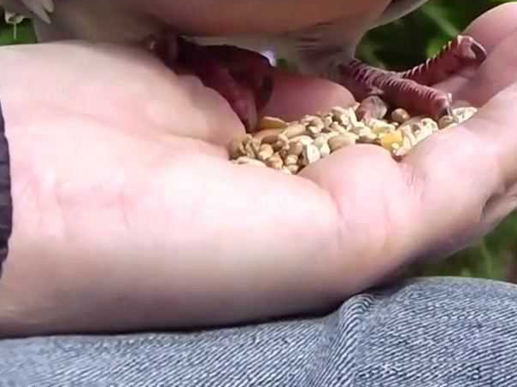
**Please identify which of the surface at (28, 300) and the pile of seeds is nearest the camera.
A: the pile of seeds
B: the surface at (28, 300)**
B

**Straight-line distance, the pile of seeds at pixel (334, 135) to the surface at (484, 172)?
A: 30 mm
B: 300 mm
C: 65 mm
D: 140 mm**
C

**I want to know how far the surface at (271, 200) is from the camera.
A: 202 mm
B: 100 mm
C: 831 mm
D: 410 mm**
D

**is the camera less than 800 mm away from the surface at (484, 172)
A: Yes
B: No**
A

**From where this photo was taken, how far away is the surface at (202, 281)?
A: 203 mm
B: 284 mm
C: 398 mm**
C

**dist the surface at (28, 300) to the surface at (271, 200)?
A: 56 mm
B: 272 mm
C: 94 mm
D: 160 mm**
A

